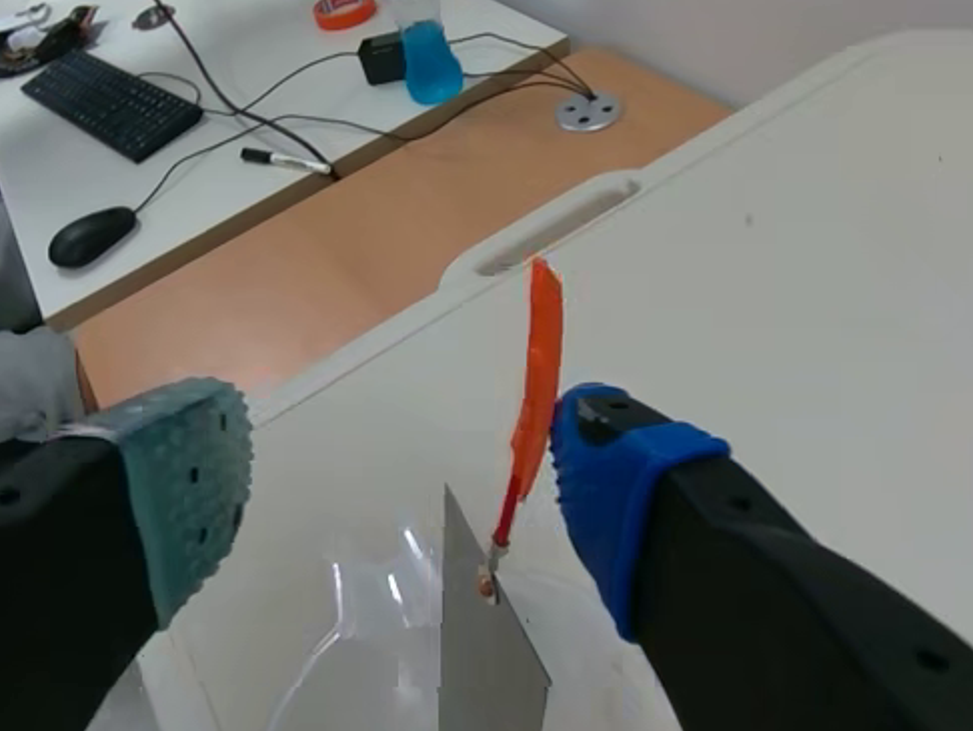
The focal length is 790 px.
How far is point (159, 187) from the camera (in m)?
0.947
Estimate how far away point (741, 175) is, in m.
0.408
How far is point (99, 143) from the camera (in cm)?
105.5
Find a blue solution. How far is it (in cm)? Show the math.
Position in the image: (433, 73)
Opposite edges: (421, 23), (440, 101)
Size in pixels = √((440 − 421)² + (101 − 23)²) = 80 px
Physical size ≈ 8.7 cm
Depth = focal length × physical size ÷ size in pixels = 790 × 8.7 ÷ 80 = 85.9 cm
